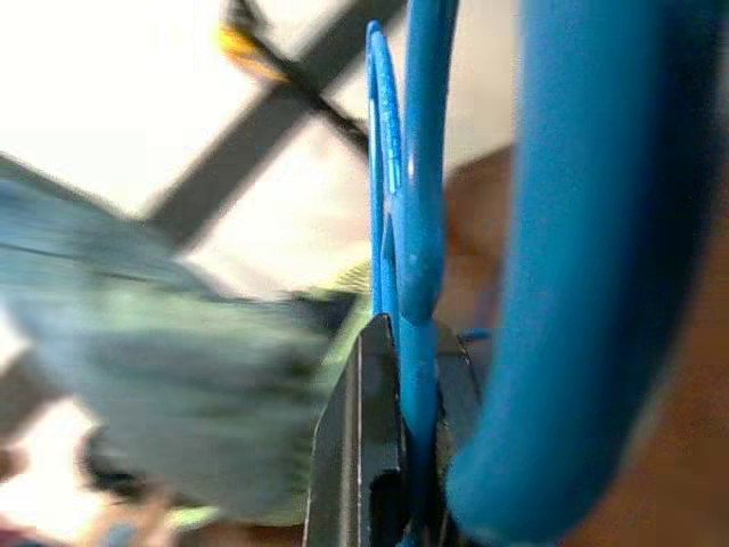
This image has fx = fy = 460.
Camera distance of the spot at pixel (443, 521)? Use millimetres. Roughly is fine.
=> 66
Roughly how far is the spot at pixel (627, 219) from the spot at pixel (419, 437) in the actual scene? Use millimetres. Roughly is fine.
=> 46
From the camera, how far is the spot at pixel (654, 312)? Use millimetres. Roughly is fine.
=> 72
